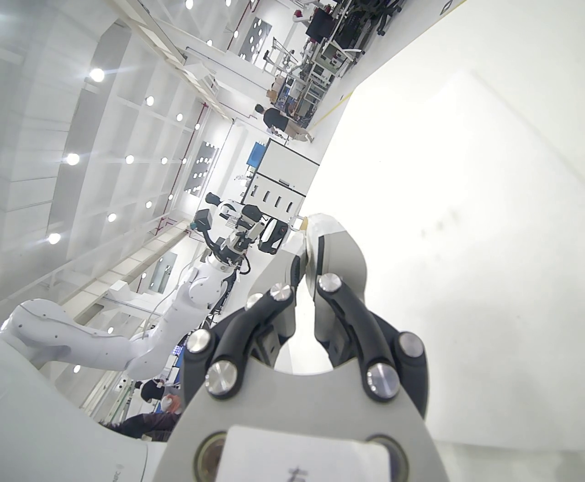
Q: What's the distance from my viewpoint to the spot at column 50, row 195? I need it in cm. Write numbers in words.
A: Two hundred seventy-eight centimetres
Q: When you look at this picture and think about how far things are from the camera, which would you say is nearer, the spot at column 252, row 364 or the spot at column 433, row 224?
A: The spot at column 252, row 364
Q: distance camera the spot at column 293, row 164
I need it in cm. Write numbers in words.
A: Two hundred centimetres
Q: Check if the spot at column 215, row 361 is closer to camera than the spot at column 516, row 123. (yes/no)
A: Yes
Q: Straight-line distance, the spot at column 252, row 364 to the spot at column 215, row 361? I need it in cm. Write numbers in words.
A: One centimetre
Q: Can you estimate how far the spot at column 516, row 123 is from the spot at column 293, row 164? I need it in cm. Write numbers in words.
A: One hundred ninety-one centimetres
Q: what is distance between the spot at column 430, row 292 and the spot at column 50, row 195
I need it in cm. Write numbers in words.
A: Four hundred thirty-three centimetres
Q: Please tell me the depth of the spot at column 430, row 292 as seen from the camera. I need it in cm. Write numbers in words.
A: Seventeen centimetres
